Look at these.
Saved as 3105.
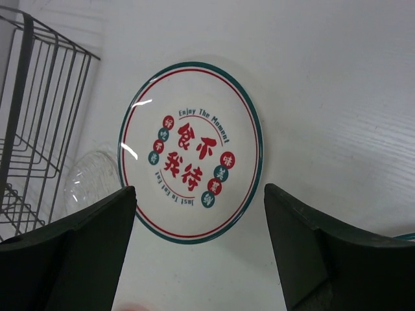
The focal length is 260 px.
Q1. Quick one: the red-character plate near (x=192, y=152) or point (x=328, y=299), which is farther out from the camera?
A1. red-character plate near (x=192, y=152)

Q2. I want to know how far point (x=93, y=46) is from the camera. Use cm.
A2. 41.1

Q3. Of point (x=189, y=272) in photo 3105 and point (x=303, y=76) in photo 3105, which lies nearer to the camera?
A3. point (x=303, y=76) in photo 3105

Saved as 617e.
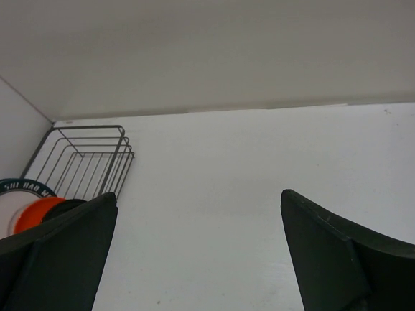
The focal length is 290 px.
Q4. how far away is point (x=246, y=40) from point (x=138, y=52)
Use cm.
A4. 25.6

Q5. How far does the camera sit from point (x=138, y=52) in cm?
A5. 66.9

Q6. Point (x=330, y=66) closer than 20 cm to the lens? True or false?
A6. false

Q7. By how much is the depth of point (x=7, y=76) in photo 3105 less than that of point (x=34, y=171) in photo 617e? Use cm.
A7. 25.6

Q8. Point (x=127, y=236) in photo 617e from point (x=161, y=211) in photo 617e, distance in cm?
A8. 9.6

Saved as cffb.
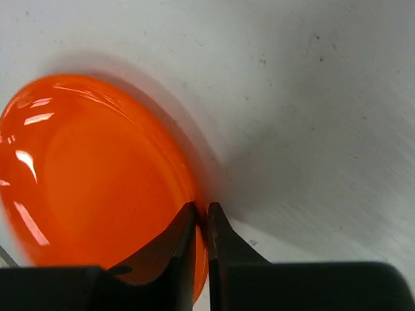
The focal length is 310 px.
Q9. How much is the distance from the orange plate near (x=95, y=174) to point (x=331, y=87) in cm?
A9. 13.0

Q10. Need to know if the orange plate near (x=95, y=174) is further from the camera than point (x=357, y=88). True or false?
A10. true

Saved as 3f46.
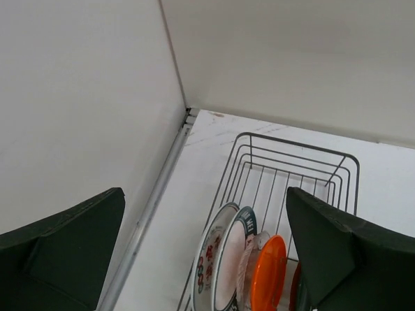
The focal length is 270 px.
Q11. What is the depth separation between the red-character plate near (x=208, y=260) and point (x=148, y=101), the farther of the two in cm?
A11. 19.0

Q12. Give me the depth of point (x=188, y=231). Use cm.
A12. 59.6

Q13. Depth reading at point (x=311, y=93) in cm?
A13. 61.2

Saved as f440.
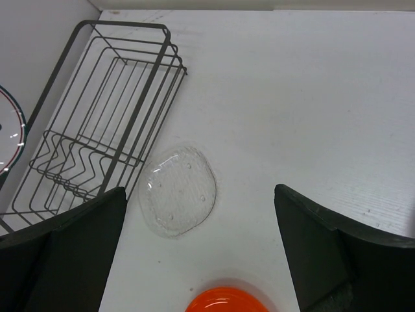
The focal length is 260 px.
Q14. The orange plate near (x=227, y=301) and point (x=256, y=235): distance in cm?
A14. 9.7

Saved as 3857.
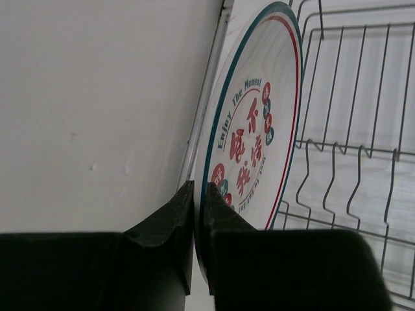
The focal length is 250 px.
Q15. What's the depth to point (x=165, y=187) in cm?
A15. 47.2

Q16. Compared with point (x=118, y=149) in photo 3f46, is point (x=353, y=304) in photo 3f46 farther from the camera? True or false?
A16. false

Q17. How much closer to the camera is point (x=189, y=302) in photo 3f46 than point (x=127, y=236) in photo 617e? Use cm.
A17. 12.4

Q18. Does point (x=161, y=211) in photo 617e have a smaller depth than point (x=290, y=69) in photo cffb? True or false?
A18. false

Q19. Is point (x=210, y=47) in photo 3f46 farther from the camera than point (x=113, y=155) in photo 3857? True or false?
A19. true

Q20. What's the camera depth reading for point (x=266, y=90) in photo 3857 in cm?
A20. 20.2

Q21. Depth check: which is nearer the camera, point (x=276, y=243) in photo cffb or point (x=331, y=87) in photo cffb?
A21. point (x=331, y=87) in photo cffb

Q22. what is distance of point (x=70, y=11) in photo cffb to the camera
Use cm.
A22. 15.1

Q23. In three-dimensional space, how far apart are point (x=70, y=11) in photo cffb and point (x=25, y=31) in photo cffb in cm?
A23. 3.8

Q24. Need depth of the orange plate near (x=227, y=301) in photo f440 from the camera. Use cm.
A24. 34.9

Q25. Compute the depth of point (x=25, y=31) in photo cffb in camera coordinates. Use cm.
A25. 17.1

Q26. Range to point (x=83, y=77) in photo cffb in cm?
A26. 16.0

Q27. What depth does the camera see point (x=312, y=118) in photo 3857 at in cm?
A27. 39.4

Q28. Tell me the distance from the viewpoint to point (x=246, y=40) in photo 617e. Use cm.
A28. 59.4

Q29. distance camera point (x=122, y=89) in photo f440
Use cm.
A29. 56.2

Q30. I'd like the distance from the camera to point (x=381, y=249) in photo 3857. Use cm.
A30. 32.0

